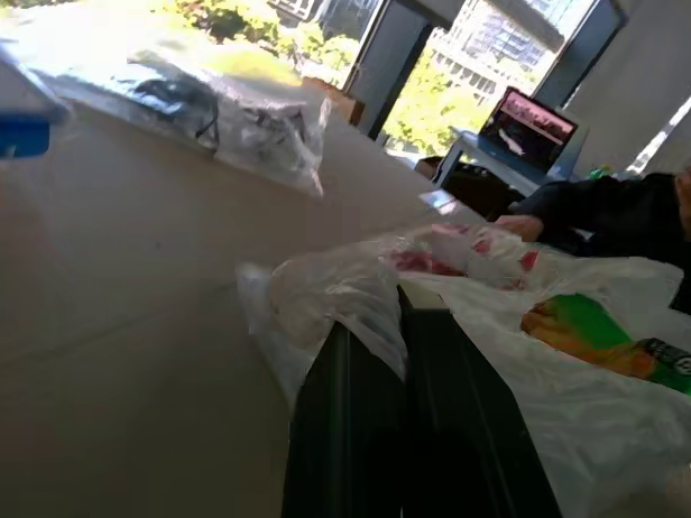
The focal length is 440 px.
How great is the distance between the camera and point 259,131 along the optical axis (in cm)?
47.7

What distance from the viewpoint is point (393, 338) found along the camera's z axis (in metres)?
0.075

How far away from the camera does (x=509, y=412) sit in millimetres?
65

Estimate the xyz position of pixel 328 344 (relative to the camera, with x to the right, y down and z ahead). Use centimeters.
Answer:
(-0.3, 1.4, 7.5)

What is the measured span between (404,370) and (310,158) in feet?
1.602

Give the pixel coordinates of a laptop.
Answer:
(533, 120)

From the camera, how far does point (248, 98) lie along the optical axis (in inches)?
19.40

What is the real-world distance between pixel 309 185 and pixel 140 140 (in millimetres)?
178

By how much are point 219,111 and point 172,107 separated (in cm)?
4.6

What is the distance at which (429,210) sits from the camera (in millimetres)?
720

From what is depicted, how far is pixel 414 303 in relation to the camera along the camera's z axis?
0.274 feet

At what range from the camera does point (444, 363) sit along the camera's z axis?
69 millimetres

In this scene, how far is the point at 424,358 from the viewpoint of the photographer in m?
0.069

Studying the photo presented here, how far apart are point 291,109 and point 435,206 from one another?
34.8 centimetres

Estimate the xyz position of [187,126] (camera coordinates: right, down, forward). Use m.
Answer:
(-0.155, -0.131, 0.437)
